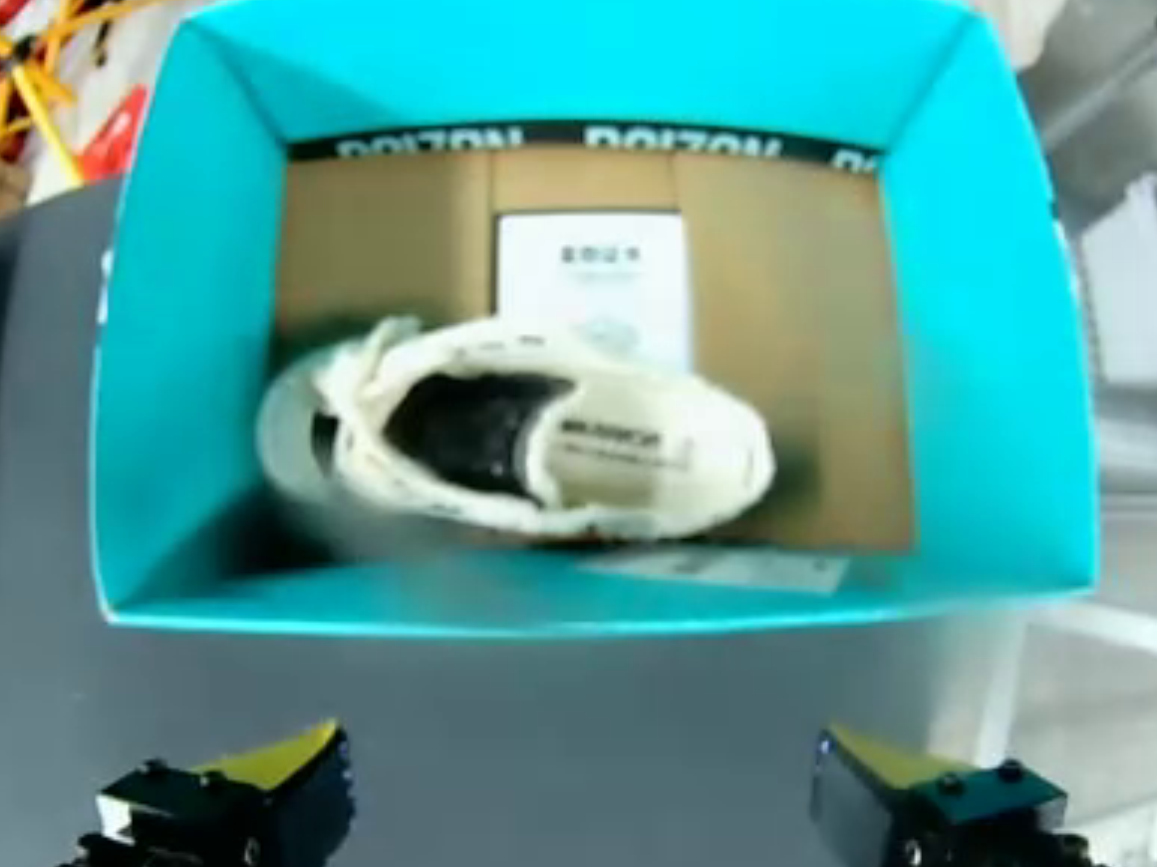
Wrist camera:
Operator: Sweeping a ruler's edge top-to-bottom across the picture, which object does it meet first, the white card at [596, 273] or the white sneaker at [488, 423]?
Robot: the white card
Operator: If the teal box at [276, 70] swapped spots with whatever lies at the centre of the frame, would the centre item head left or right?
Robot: left
